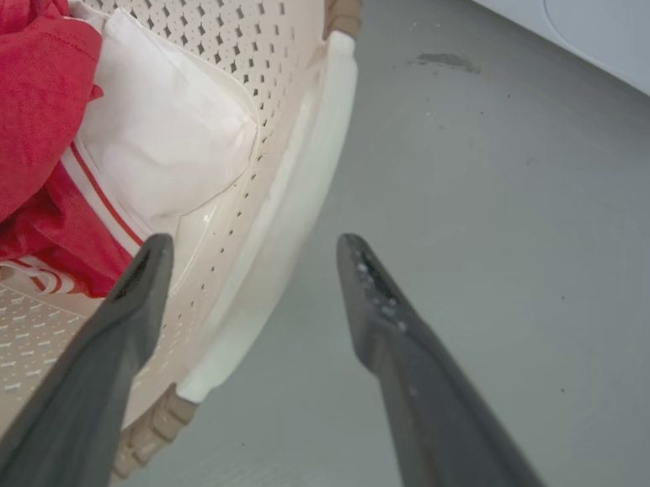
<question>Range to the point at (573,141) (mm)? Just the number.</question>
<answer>330</answer>
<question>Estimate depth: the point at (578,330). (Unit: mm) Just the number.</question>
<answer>321</answer>
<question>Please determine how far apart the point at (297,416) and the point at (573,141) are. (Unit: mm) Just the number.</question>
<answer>276</answer>
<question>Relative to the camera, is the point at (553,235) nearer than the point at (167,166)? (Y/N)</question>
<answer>N.</answer>
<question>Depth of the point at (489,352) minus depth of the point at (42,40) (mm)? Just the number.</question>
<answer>102</answer>
